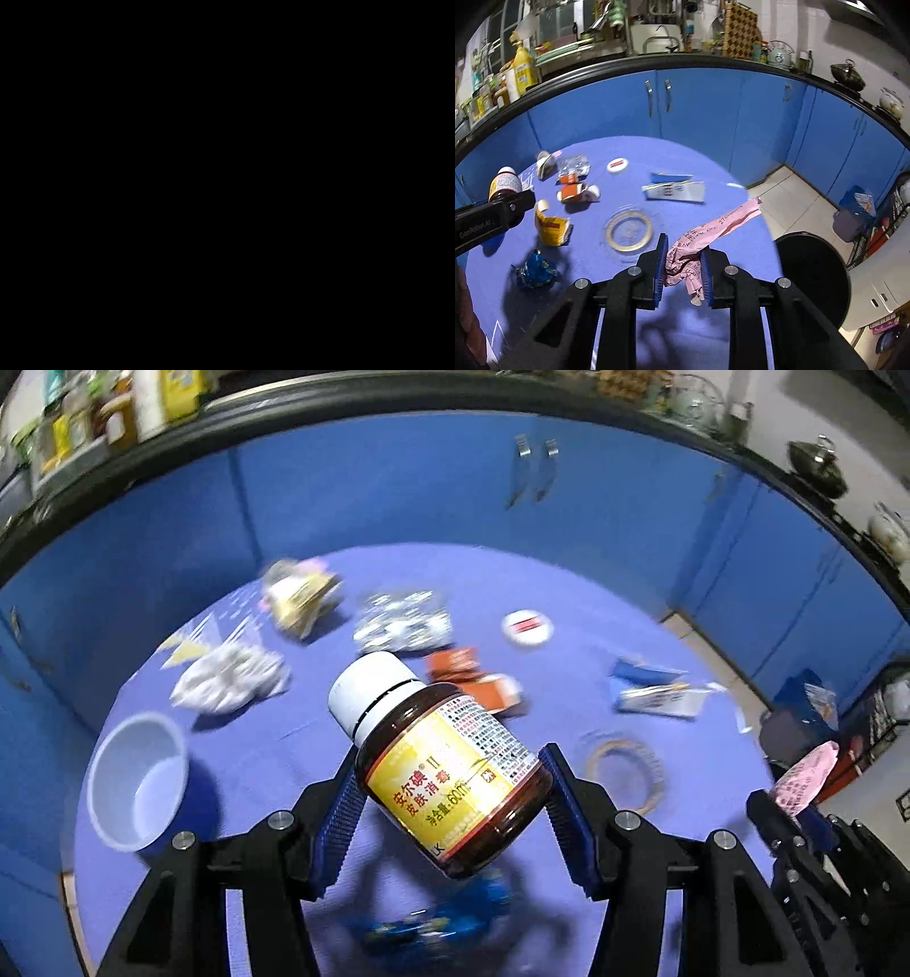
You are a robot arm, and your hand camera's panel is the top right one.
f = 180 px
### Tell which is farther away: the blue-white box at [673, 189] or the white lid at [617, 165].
The white lid.

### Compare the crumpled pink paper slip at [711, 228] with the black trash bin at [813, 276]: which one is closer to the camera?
The crumpled pink paper slip.

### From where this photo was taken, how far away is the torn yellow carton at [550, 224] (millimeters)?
Approximately 177 millimeters.

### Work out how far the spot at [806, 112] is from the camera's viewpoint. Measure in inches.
Approximately 35.9 inches.

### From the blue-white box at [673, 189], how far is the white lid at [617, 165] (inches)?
Approximately 4.9 inches.

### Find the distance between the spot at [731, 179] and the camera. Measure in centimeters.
Approximately 27.5 centimeters.

